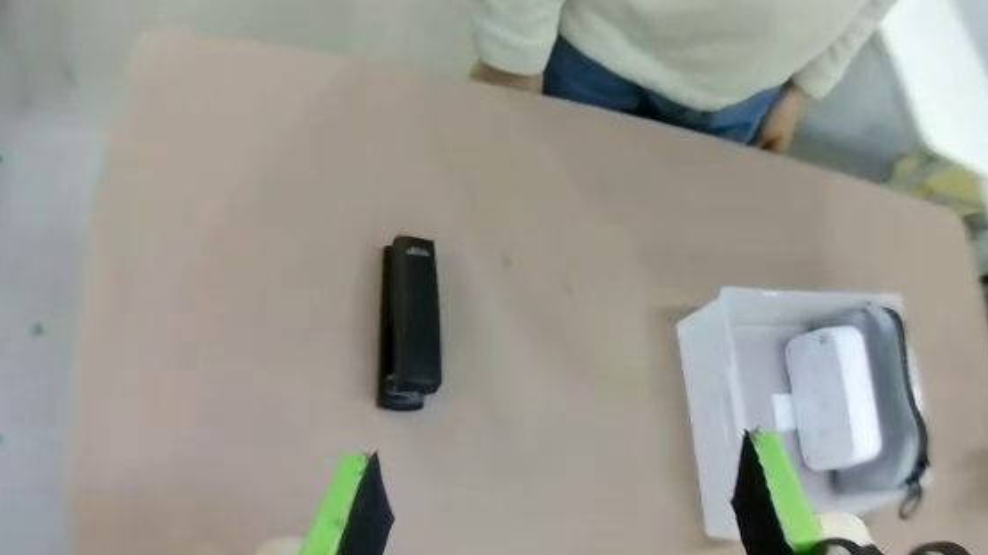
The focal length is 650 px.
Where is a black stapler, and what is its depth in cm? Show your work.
Location: (412, 328)
Edges: (409, 237), (409, 410)
Apparent span = 410 - 237 = 173 px
Physical span: about 12.0 cm
Depth = focal length * physical span / apparent span = 650 * 12.0 / 173 = 45.1 cm
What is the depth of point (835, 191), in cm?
76.2
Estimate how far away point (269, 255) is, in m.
0.437
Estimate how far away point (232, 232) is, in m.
0.430
